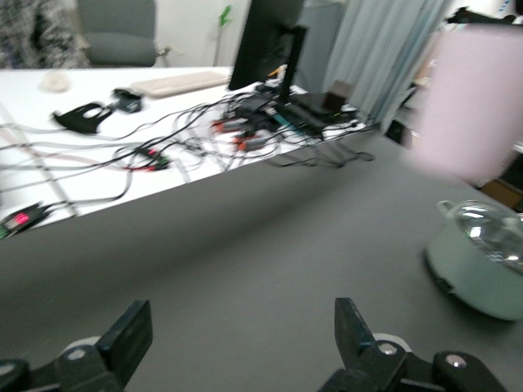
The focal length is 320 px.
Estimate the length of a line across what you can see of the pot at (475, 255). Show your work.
Physical size ≈ 23.7 cm
Opposite edges: (474, 201), (474, 307)
Size in pixels = 307 − 201 = 106 px
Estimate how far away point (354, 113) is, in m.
1.321
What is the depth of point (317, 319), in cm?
54.1
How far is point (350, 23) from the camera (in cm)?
232.0
